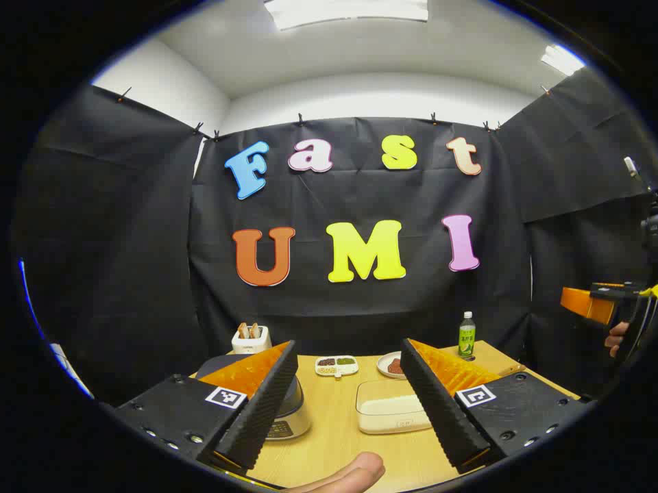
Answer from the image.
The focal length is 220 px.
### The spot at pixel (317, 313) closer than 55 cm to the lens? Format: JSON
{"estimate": false}

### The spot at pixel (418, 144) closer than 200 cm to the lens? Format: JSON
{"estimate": true}

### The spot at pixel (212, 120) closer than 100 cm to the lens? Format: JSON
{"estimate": false}

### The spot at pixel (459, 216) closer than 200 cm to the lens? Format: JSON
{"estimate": true}

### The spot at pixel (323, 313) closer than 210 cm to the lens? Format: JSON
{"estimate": true}

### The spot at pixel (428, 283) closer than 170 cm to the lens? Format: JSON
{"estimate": true}

